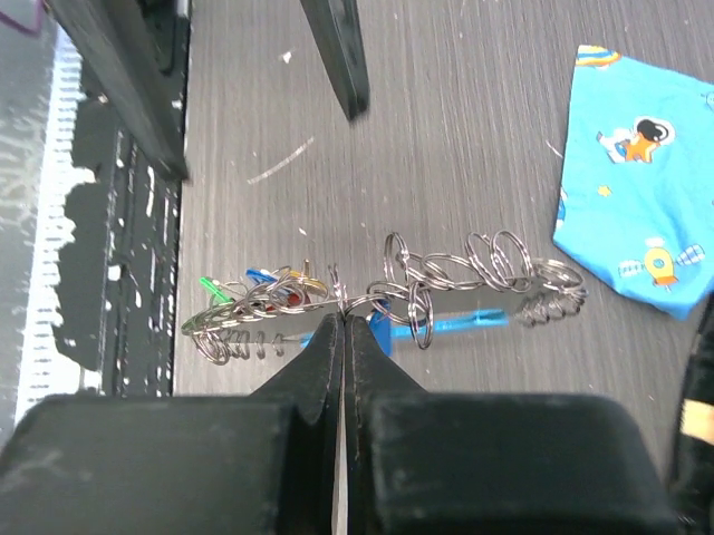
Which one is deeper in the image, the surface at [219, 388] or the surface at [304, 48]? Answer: The surface at [304, 48] is more distant.
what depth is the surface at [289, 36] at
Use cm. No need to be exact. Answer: Roughly 46 cm from the viewpoint.
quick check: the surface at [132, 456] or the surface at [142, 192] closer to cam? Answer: The surface at [132, 456] is the nearer one.
